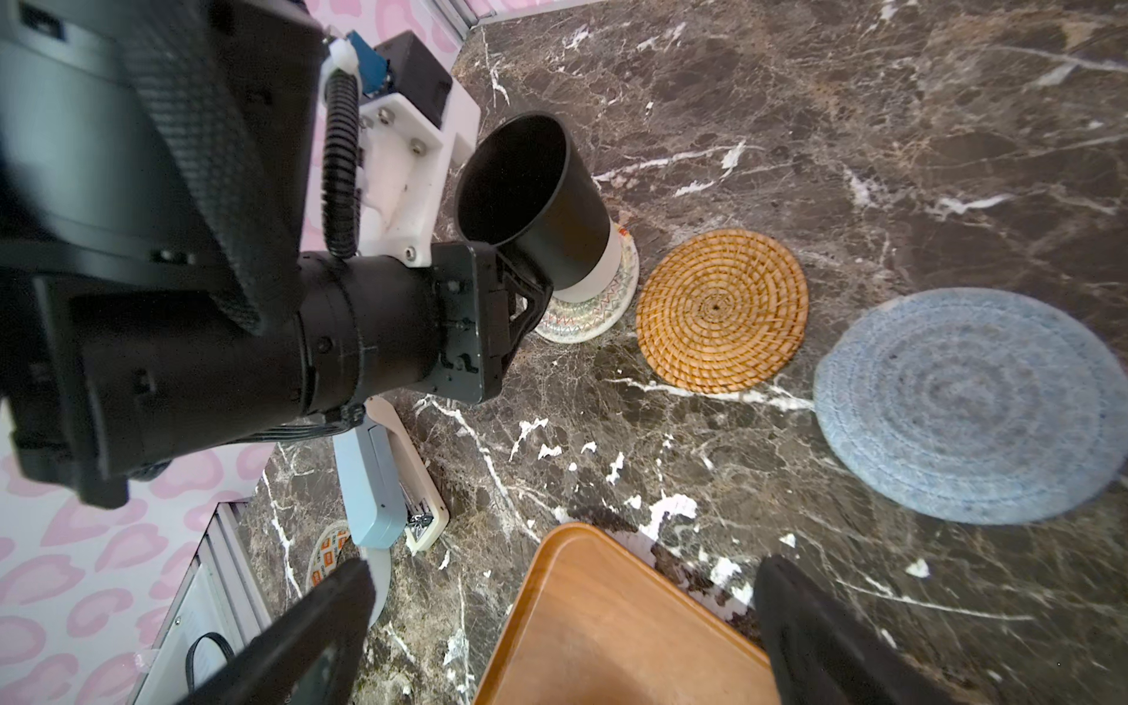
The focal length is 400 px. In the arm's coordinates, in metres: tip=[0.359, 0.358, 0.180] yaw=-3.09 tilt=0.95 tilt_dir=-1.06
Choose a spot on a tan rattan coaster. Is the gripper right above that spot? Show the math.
Tan rattan coaster: at (720, 312)
Going straight down, the gripper lands at: (711, 536)
Gap right in the picture: about 0.024 m
Gap up in the picture: about 0.126 m
Picture right, in the arm's axes = (cos(yaw), sin(yaw)) = (cos(-3.09), sin(-3.09)) = (-0.999, -0.052)
Picture up, in the arm's axes = (-sin(yaw), cos(yaw)) = (0.052, -0.999)
Move = gap right * picture right + gap up * picture up = 0.024 * (-0.999, -0.052) + 0.126 * (0.052, -0.999) = (-0.017, -0.127) m
Target = tip + move = (0.359, 0.358) + (-0.017, -0.127) = (0.342, 0.231) m
Distance to move = sqrt((-0.017)^2 + (-0.127)^2) = 0.128 m
Lined up (within 0.02 m)? 0.128 >= 0.02, so no
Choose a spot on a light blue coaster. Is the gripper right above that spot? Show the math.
Light blue coaster: at (970, 406)
Going straight down, the gripper lands at: (711, 536)
Gap right in the picture: about 0.125 m
Gap up in the picture: about 0.056 m
Picture right, in the arm's axes = (cos(yaw), sin(yaw)) = (cos(-3.09), sin(-3.09)) = (-0.999, -0.052)
Picture up, in the arm's axes = (-sin(yaw), cos(yaw)) = (0.052, -0.999)
Move = gap right * picture right + gap up * picture up = 0.125 * (-0.999, -0.052) + 0.056 * (0.052, -0.999) = (-0.122, -0.062) m
Target = tip + move = (0.359, 0.358) + (-0.122, -0.062) = (0.237, 0.296) m
Distance to move = sqrt((-0.122)^2 + (-0.062)^2) = 0.137 m
Lined up (within 0.02 m)? 0.137 >= 0.02, so no
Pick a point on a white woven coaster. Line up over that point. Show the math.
White woven coaster: at (586, 312)
Going straight down, the gripper lands at: (711, 536)
Gap right in the picture: about -0.071 m
Gap up in the picture: about 0.148 m
Picture right, in the arm's axes = (cos(yaw), sin(yaw)) = (cos(-3.09), sin(-3.09)) = (-0.999, -0.052)
Picture up, in the arm's axes = (-sin(yaw), cos(yaw)) = (0.052, -0.999)
Move = gap right * picture right + gap up * picture up = -0.071 * (-0.999, -0.052) + 0.148 * (0.052, -0.999) = (0.079, -0.144) m
Target = tip + move = (0.359, 0.358) + (0.079, -0.144) = (0.438, 0.214) m
Distance to move = sqrt(0.079^2 + (-0.144)^2) = 0.164 m
Lined up already (within 0.02 m)? 0.164 >= 0.02, so no
